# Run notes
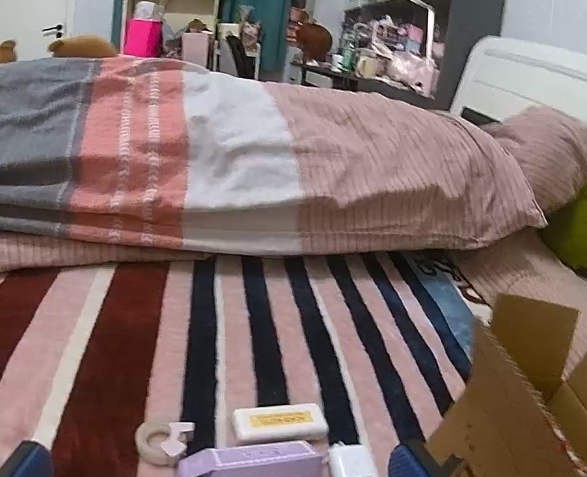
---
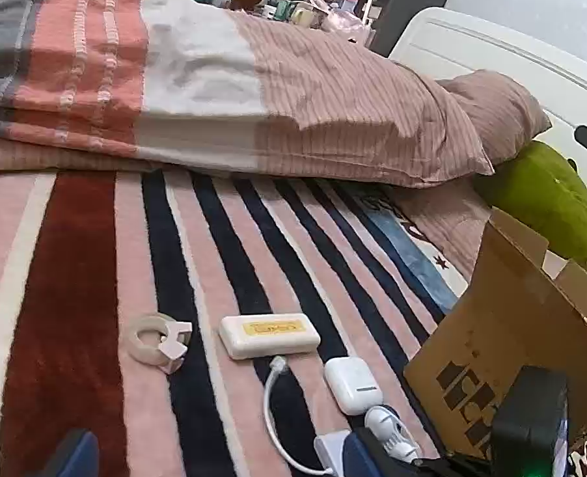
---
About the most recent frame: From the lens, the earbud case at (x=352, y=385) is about 29.2 cm away.
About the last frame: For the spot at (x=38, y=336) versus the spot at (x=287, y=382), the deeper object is the spot at (x=287, y=382).
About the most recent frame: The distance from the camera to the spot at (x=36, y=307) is 23.8 cm.
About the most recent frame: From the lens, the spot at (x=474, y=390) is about 28.2 cm away.
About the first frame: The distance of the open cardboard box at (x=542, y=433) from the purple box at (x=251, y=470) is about 20.1 cm.
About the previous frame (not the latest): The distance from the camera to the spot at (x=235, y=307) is 48.3 cm.
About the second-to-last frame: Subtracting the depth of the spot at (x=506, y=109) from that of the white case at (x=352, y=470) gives -90.2 cm.
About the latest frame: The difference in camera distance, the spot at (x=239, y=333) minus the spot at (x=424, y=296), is -22.4 cm.
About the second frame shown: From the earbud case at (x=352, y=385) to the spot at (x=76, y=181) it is 36.6 cm.
